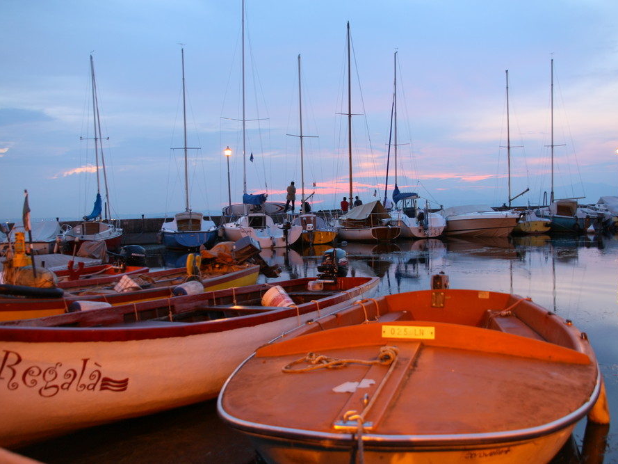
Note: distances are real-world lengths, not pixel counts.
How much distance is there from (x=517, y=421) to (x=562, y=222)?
34.2 m

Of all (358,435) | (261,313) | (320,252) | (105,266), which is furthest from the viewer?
(320,252)

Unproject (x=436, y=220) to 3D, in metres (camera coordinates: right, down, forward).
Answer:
(8.13, -0.75, 30.92)

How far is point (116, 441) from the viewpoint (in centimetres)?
469

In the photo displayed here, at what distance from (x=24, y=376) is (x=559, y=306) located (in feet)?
28.7

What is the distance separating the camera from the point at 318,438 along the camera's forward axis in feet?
8.95

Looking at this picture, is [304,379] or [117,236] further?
[117,236]

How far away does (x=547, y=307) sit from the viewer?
29.8 feet

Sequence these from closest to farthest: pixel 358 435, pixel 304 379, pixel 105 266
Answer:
pixel 358 435 → pixel 304 379 → pixel 105 266

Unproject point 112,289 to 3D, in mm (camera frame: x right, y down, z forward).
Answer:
(-3432, 996, 8659)

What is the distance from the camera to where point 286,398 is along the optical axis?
336cm

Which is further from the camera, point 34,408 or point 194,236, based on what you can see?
point 194,236

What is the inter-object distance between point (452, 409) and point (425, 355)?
933 mm

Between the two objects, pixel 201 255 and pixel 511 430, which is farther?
pixel 201 255

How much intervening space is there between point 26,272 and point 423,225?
86.9ft

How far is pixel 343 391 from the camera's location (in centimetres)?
333

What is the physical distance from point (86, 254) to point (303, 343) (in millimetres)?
14492

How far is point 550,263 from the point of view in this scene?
1594 centimetres

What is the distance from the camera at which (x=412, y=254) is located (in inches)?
829

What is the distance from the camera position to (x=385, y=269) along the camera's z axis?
53.6 feet

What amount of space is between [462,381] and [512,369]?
0.52 metres

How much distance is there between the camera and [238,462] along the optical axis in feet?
13.8

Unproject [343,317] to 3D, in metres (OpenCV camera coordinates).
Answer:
(0.38, 0.95, 5.44)
